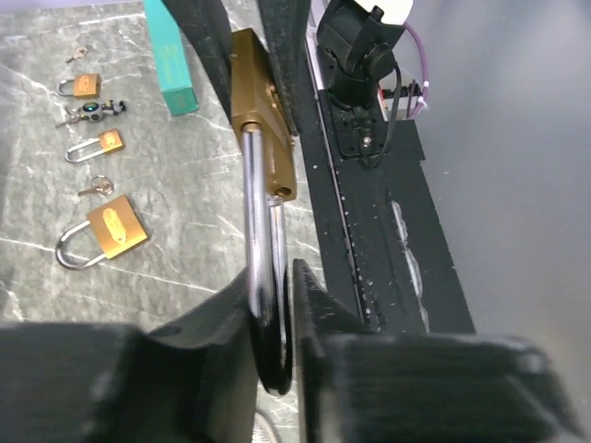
As for pixel column 362, row 40 and the steel shackle @ column 261, row 231, the farther away is pixel column 362, row 40.
The range from the camera to pixel column 46, row 420 is one inch.
The camera sees pixel column 110, row 77 at a depth of twenty inches.
Of pixel column 548, row 129 and pixel column 255, row 96, the lower depth value goes to pixel column 255, row 96.
Pixel column 403, row 61 sits twenty-one inches from the camera.
